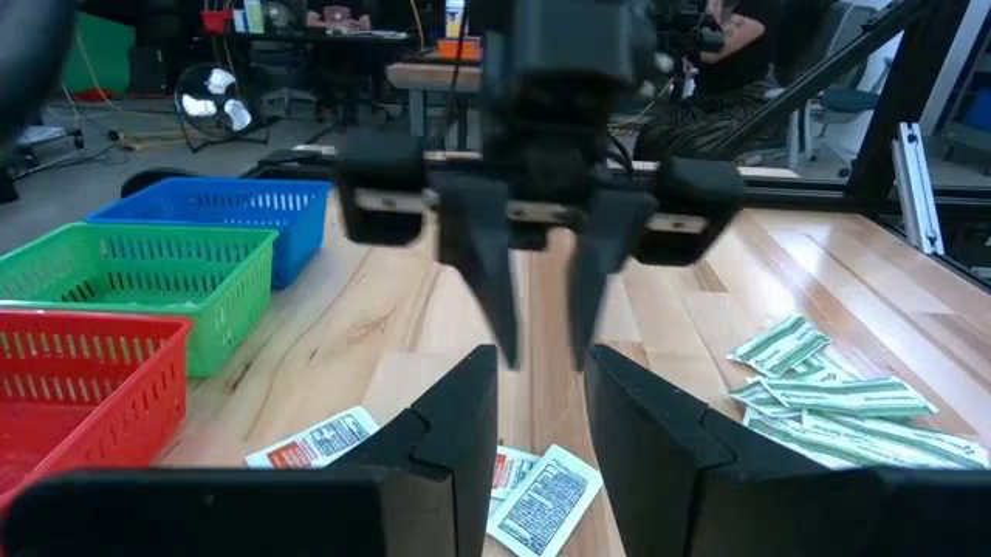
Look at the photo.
With respect to the gripper, is the green bin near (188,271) located on the left or on the right?
=> Left.
